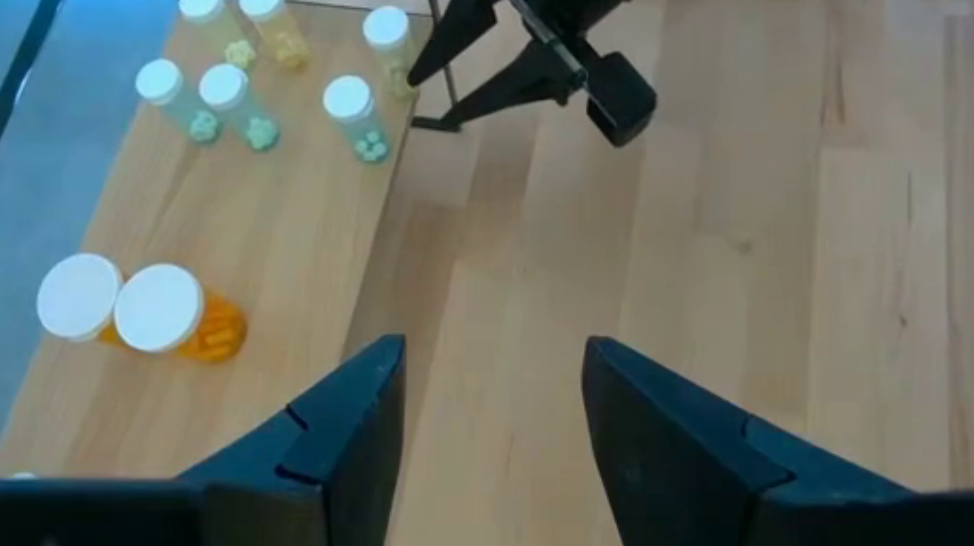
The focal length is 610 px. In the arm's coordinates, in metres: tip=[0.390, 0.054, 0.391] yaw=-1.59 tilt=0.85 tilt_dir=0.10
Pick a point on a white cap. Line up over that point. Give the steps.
White cap: pixel (80, 288)
Spot straight below the gripper: (525, 540)
Offset right in the image ≈ -0.223 m
Offset up in the image ≈ 0.106 m
Image right, in the arm's axes = (cos(yaw), sin(yaw)) = (cos(-1.59), sin(-1.59)) = (-0.019, -1.000)
Image up, in the arm's axes = (-sin(yaw), cos(yaw)) = (1.000, -0.019)
Move = offset right × image right + offset up × image up = -0.223 × (-0.019, -1.000) + 0.106 × (1.000, -0.019) = (0.110, 0.221) m
Goal = tip + move = (0.390, 0.054) + (0.110, 0.221) = (0.500, 0.275) m
Distance to move = √(0.110² + 0.221²) = 0.247 m
Lined up to begin with (within 0.02 m)? 0.247 ≥ 0.02, so no
